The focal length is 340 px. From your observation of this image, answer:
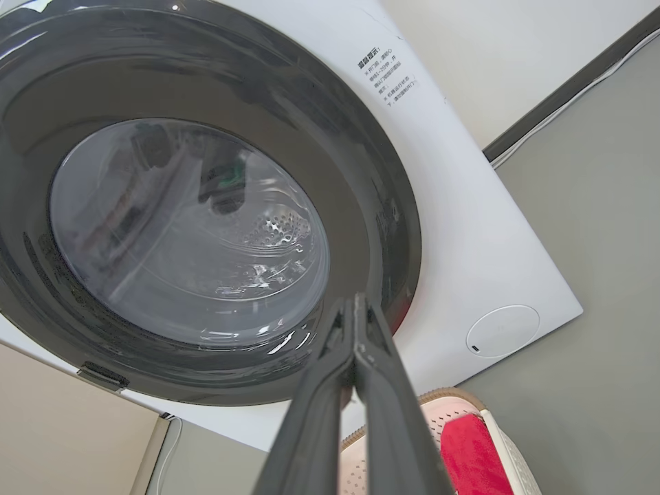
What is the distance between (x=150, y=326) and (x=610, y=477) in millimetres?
593

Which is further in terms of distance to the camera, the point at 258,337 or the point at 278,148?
the point at 258,337

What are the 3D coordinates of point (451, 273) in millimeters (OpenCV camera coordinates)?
(153, 34, 412)

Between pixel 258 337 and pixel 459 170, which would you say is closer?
pixel 459 170

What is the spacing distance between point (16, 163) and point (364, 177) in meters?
0.314

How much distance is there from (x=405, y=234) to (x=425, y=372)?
0.963 ft

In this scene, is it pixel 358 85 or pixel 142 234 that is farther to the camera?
pixel 142 234

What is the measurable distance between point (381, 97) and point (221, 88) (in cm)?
13.5

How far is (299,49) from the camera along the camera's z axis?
0.243m

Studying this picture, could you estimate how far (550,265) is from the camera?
41.1cm

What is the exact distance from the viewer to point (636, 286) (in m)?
0.448

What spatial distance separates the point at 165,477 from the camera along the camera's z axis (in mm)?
1077

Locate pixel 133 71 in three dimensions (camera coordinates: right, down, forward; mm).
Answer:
(-149, -133, 257)

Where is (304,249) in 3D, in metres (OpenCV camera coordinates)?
(-0.030, 0.003, 0.407)

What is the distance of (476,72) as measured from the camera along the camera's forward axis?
1.985ft

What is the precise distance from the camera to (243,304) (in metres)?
0.465

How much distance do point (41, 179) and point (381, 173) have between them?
0.320 m

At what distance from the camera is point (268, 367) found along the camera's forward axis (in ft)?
1.527

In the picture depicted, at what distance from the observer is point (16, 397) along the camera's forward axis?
0.872 m

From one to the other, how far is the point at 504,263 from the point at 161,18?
0.419 meters

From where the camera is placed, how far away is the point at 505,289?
433mm
